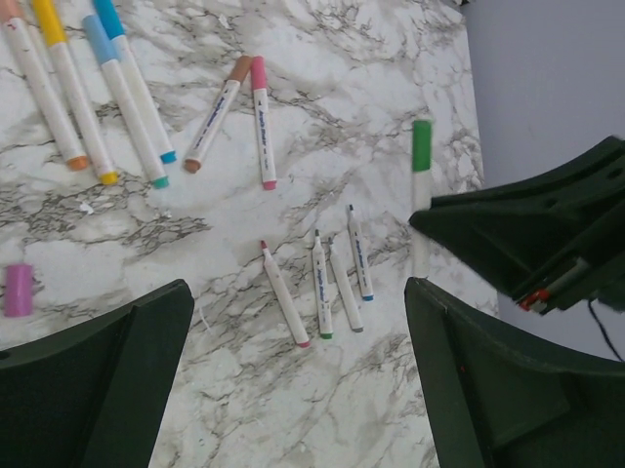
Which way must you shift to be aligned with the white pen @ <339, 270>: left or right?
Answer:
right
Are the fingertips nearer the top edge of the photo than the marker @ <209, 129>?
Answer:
no
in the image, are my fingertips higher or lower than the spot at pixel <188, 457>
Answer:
higher
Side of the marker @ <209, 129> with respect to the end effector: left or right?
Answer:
left
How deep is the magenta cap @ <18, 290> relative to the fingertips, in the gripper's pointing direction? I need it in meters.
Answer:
roughly 0.040 meters
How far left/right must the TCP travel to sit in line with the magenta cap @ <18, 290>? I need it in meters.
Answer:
0.168 meters left
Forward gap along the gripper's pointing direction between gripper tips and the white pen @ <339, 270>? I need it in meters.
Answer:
roughly 0.155 meters
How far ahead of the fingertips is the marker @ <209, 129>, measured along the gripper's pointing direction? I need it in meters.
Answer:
roughly 0.189 meters
